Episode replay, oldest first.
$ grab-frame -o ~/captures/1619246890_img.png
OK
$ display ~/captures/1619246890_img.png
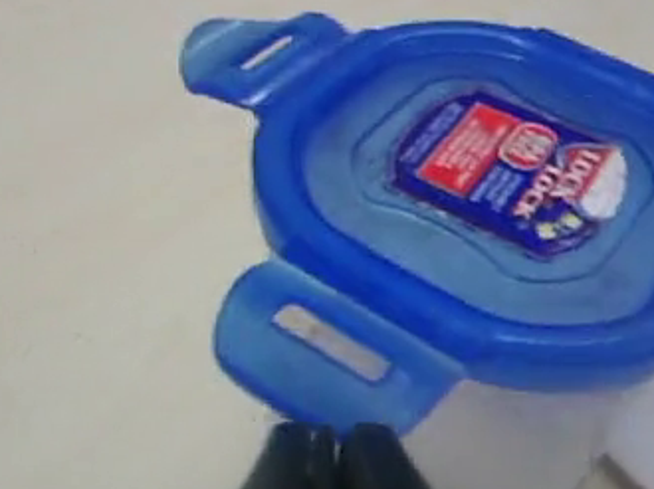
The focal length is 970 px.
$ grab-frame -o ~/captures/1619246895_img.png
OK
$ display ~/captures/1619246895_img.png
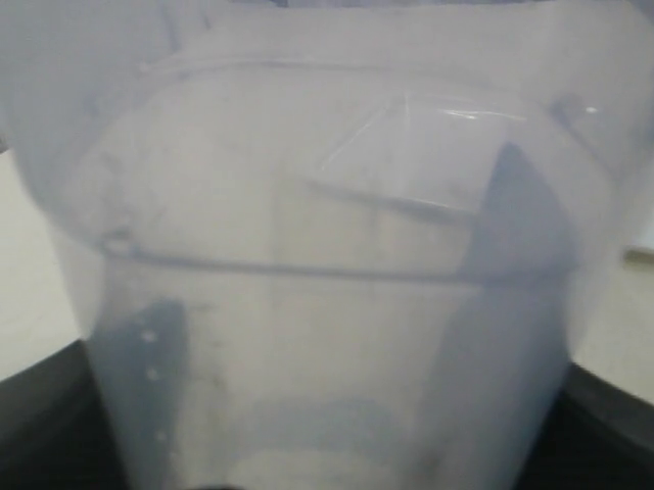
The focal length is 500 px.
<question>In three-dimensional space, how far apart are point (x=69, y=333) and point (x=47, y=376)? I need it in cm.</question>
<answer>It's about 20.9cm.</answer>
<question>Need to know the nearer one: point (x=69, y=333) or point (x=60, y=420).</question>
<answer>That's point (x=60, y=420).</answer>
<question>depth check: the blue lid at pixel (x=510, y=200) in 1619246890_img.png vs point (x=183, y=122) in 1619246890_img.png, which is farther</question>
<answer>Farther: point (x=183, y=122) in 1619246890_img.png</answer>
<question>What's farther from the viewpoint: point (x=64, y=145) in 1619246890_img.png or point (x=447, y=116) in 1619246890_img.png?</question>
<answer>Point (x=64, y=145) in 1619246890_img.png is the farther one.</answer>
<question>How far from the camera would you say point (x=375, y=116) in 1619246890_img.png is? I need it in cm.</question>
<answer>The depth is 16.6cm.</answer>
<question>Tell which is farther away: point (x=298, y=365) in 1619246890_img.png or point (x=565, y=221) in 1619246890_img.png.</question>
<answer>Point (x=565, y=221) in 1619246890_img.png is the more distant one.</answer>
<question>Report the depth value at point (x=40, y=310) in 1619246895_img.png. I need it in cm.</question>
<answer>About 27.7cm.</answer>
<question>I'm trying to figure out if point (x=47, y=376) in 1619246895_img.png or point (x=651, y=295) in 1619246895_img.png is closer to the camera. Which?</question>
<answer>That's point (x=47, y=376) in 1619246895_img.png.</answer>
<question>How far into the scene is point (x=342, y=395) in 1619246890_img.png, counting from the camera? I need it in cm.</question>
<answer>Depth: 12.6cm.</answer>
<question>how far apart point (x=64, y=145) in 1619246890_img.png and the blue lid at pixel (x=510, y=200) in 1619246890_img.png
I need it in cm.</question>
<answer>30.6cm</answer>
